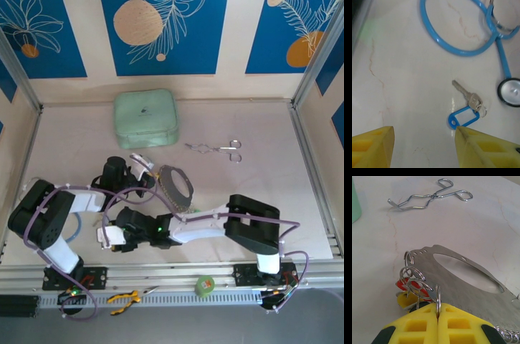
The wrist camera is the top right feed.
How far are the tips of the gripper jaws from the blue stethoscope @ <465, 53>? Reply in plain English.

The gap between the jaw tips and the blue stethoscope @ <465, 53> is about 5.9in.

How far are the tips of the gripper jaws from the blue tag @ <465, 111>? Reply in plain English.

The gap between the jaw tips and the blue tag @ <465, 111> is about 4.1in.

